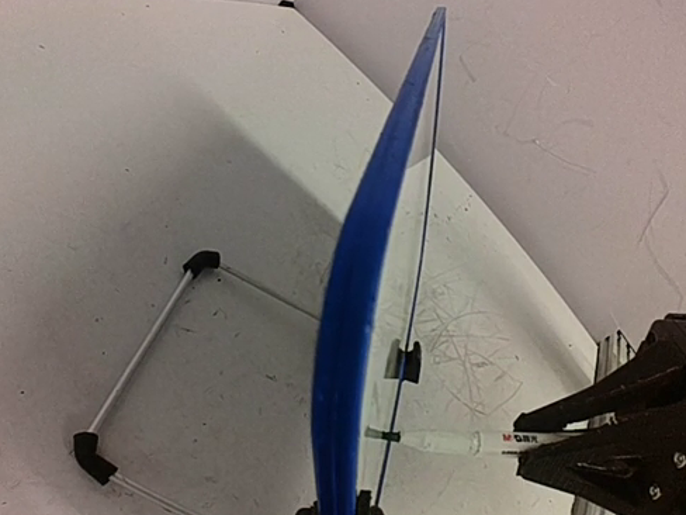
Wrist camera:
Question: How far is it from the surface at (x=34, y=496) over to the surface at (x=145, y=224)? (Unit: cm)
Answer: 17.8 cm

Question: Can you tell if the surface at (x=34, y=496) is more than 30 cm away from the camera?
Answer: Nope

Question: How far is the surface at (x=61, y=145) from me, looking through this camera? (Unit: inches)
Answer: 11.0 in

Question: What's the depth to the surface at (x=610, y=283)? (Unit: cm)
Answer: 63.0 cm

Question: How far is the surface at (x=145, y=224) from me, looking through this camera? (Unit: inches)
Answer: 11.3 in

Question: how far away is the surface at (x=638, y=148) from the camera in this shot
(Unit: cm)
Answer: 55.9 cm

